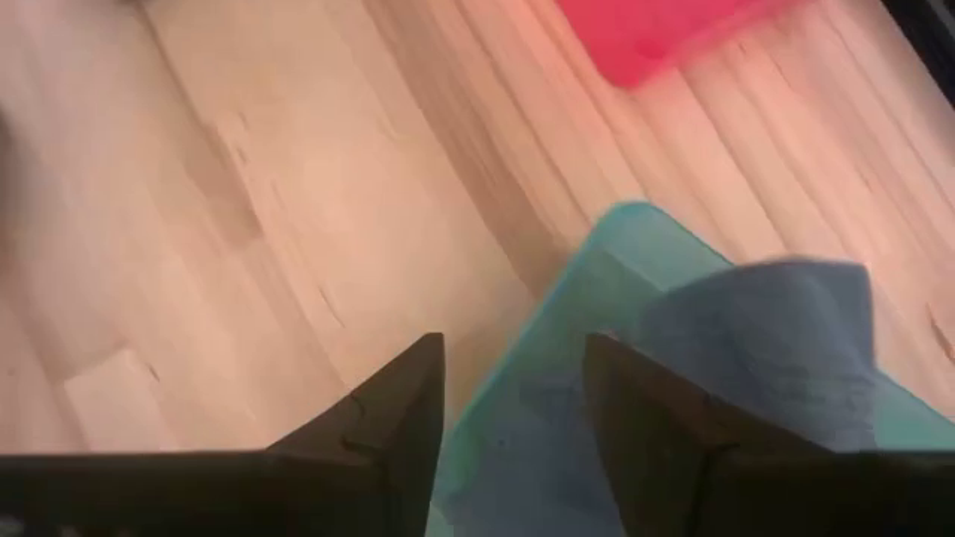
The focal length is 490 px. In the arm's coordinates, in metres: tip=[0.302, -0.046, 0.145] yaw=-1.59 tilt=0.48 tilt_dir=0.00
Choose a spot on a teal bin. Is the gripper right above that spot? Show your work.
Teal bin: at (549, 346)
Where the gripper would land: (497, 338)
Error right in the picture ≈ 0.020 m
Error up in the picture ≈ -0.003 m
Picture right, in the arm's axes = (cos(yaw), sin(yaw)) = (cos(-1.59), sin(-1.59)) = (-0.019, -1.000)
Picture up, in the arm's axes = (-sin(yaw), cos(yaw)) = (1.000, -0.019)
Move = error right × picture right + error up × picture up = 0.020 × (-0.019, -1.000) + (-0.003) × (1.000, -0.019) = (-0.003, -0.020) m
New position = tip + move = (0.302, -0.046) + (-0.003, -0.020) = (0.299, -0.066) m
Distance to move = √((-0.003)² + (-0.020)²) = 0.02022 m
Lined up (within 0.02 m)? 0.02022 ≥ 0.02, so no
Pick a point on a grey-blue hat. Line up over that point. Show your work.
Grey-blue hat: at (769, 336)
Where the gripper would land: (497, 338)
Error right in the picture ≈ 0.090 m
Error up in the picture ≈ 0.003 m
Picture right, in the arm's axes = (cos(yaw), sin(yaw)) = (cos(-1.59), sin(-1.59)) = (-0.019, -1.000)
Picture up, in the arm's axes = (-sin(yaw), cos(yaw)) = (1.000, -0.019)
Move = error right × picture right + error up × picture up = 0.090 × (-0.019, -1.000) + 0.003 × (1.000, -0.019) = (0.001, -0.090) m
New position = tip + move = (0.302, -0.046) + (0.001, -0.090) = (0.303, -0.136) m
Distance to move = √(0.001² + (-0.090)²) = 0.090 m
Lined up to begin with (within 0.02 m)? 0.090 ≥ 0.02, so no
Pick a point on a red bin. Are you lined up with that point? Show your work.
Red bin: at (673, 30)
Where the gripper would land: (497, 338)
Error right in the picture ≈ 0.106 m
Error up in the picture ≈ 0.181 m
Picture right, in the arm's axes = (cos(yaw), sin(yaw)) = (cos(-1.59), sin(-1.59)) = (-0.019, -1.000)
Picture up, in the arm's axes = (-sin(yaw), cos(yaw)) = (1.000, -0.019)
Move = error right × picture right + error up × picture up = 0.106 × (-0.019, -1.000) + 0.181 × (1.000, -0.019) = (0.179, -0.109) m
New position = tip + move = (0.302, -0.046) + (0.179, -0.109) = (0.481, -0.155) m
Distance to move = √(0.179² + (-0.109)²) = 0.210 m
Lined up (within 0.02 m)? 0.210 ≥ 0.02, so no
